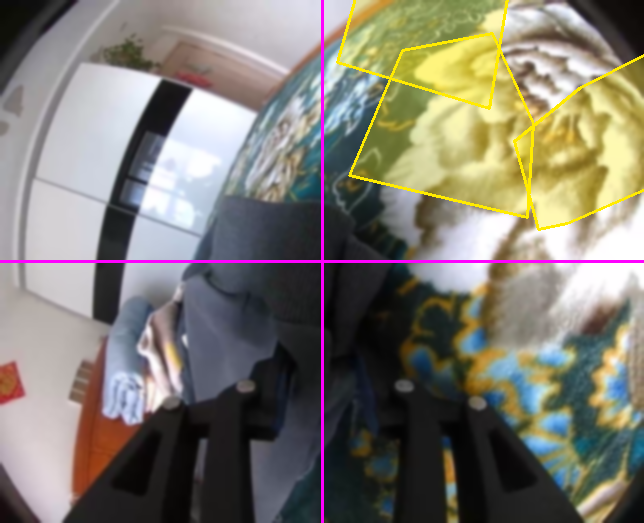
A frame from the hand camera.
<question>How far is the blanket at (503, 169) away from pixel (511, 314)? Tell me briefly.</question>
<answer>Around 6 cm.</answer>
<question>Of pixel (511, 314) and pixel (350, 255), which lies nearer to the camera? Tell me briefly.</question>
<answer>The nearer one is pixel (511, 314).</answer>
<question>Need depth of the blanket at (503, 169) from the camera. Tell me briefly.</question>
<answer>Estimated at 8 cm.</answer>
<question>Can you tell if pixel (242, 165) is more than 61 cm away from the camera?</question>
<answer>Yes</answer>
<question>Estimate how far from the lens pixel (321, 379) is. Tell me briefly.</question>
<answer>Roughly 9 cm from the viewpoint.</answer>
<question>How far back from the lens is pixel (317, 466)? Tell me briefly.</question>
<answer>About 13 cm from the camera.</answer>
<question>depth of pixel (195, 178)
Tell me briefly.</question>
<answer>Depth: 157 cm.</answer>
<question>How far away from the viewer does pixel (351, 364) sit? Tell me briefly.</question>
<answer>Estimated at 10 cm.</answer>
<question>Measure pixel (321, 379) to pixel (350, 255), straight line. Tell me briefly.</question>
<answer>5 cm</answer>
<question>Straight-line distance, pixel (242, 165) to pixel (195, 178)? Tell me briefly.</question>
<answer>101 cm</answer>
